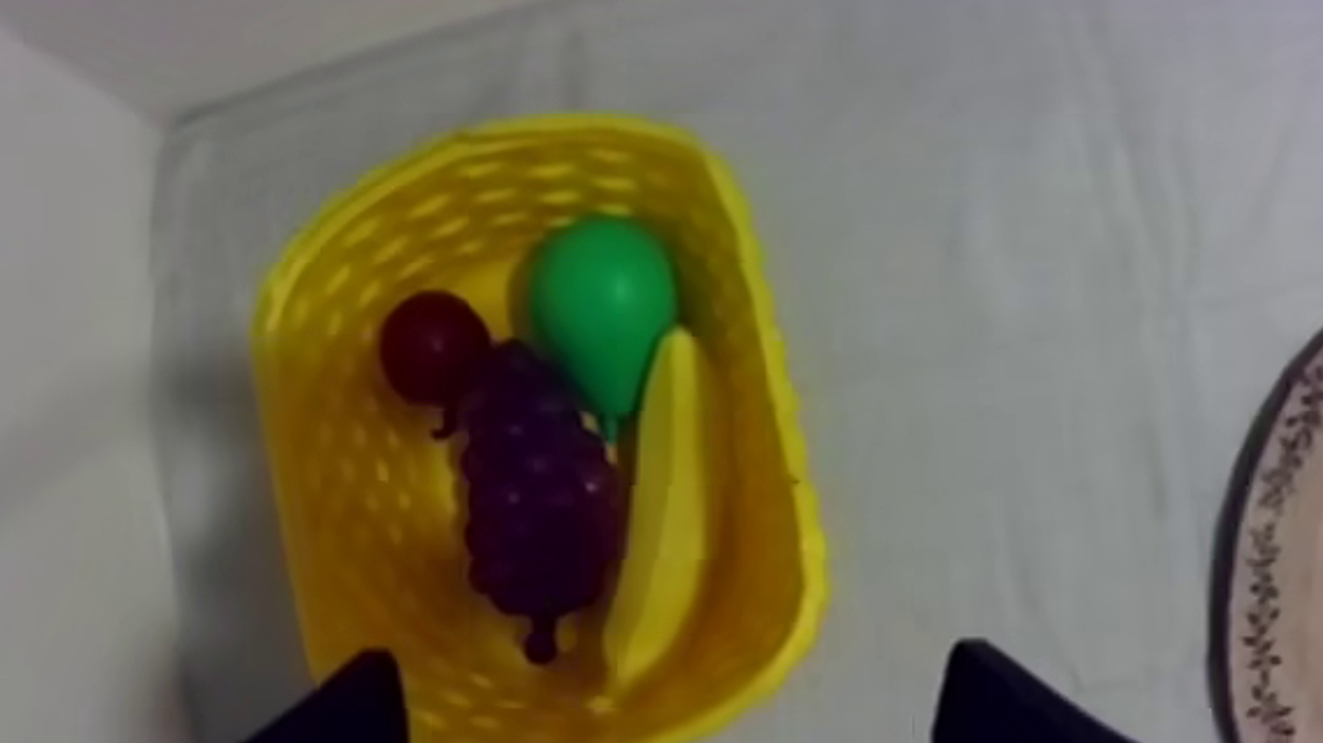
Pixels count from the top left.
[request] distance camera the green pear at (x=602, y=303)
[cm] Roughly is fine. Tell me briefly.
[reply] From the lens, the green pear at (x=602, y=303) is about 35 centimeters away.
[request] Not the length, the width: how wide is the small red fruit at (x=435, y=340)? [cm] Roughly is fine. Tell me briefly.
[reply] In reality, the small red fruit at (x=435, y=340) is 5 centimeters wide.
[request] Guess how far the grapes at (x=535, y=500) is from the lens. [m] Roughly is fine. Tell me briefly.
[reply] Measured from the camera, the grapes at (x=535, y=500) is 0.34 meters away.
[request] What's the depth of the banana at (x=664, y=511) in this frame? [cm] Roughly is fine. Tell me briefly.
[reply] The depth of the banana at (x=664, y=511) is 33 centimeters.
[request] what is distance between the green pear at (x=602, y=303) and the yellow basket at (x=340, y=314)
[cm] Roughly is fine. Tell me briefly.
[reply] The green pear at (x=602, y=303) and the yellow basket at (x=340, y=314) are 11 centimeters apart.
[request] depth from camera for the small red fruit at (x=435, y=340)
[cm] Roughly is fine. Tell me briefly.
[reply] The distance from the camera to the small red fruit at (x=435, y=340) is 37 centimeters.
